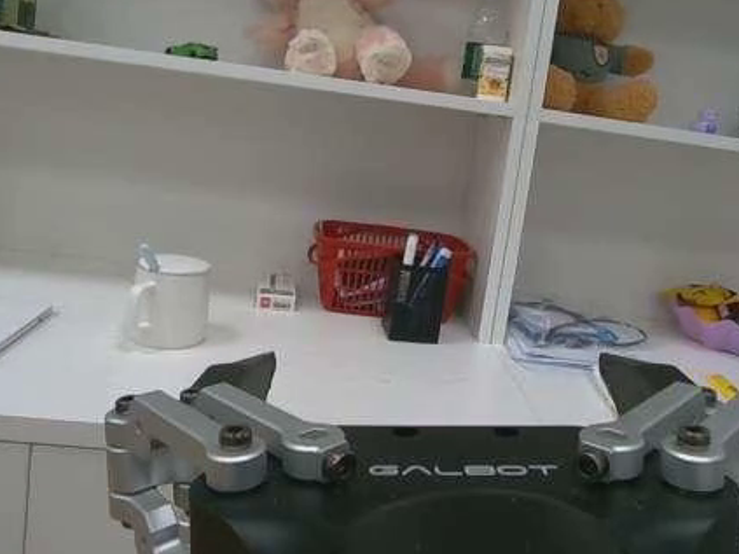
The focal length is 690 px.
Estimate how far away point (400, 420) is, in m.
0.703
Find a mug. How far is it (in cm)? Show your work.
Position in the image: (173, 299)
Opposite edges: (131, 293), (208, 310)
Apparent span = sqrt((208 - 131)^2 + (310 - 293)^2) = 79 px
Real span: about 9.4 cm
Depth = focal length * real span / apparent span = 690 * 9.4 / 79 = 82.1 cm
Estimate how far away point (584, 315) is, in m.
1.155
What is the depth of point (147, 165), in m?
1.132
